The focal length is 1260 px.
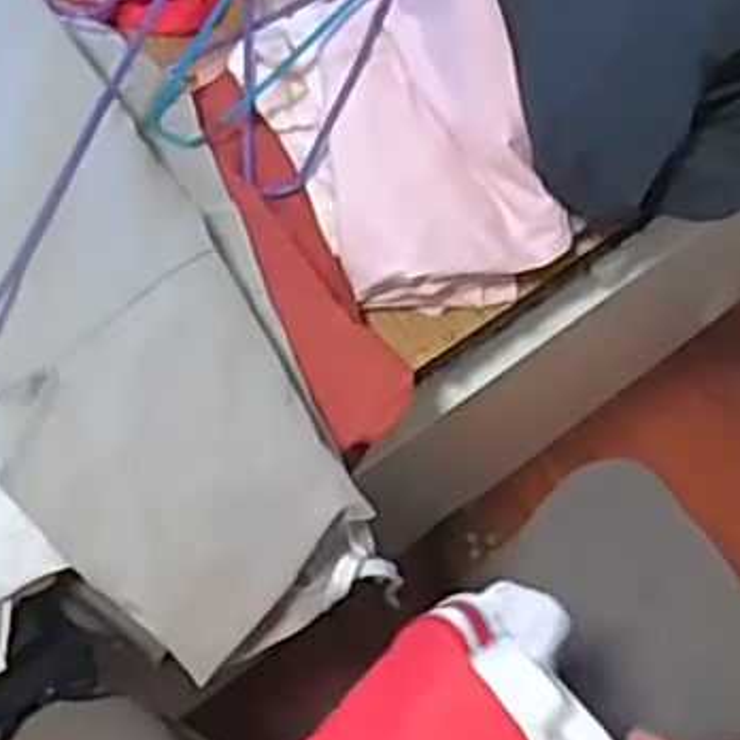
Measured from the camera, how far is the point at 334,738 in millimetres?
421

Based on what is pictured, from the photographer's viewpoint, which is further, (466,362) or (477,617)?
(466,362)

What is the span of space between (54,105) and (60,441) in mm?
183

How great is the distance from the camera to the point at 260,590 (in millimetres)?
603

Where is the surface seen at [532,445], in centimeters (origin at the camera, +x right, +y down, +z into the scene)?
(13.9, 6.5, 107.7)

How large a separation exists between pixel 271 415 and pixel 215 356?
3.9cm

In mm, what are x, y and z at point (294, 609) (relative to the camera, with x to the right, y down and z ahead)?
(-38, 121, 632)

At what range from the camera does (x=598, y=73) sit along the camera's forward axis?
68.3cm

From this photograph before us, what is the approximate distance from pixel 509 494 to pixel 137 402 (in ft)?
1.92

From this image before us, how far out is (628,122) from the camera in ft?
2.24

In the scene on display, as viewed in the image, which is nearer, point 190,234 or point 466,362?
point 190,234

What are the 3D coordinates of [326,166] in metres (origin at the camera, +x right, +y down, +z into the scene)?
(-0.025, -0.115, 0.721)

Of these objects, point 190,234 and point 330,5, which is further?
point 330,5

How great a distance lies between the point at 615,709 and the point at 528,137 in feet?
1.03

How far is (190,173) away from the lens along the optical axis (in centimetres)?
68.6

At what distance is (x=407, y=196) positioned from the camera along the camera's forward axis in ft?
2.32

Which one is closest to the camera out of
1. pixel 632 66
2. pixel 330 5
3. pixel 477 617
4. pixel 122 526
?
pixel 477 617

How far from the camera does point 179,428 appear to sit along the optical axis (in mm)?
588

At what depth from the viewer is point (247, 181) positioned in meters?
0.71

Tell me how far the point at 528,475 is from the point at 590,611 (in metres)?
0.53

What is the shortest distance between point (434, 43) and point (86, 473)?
327 mm

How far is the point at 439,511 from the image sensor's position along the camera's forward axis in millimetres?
1028

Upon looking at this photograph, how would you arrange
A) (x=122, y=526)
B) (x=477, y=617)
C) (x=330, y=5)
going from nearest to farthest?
(x=477, y=617) < (x=122, y=526) < (x=330, y=5)
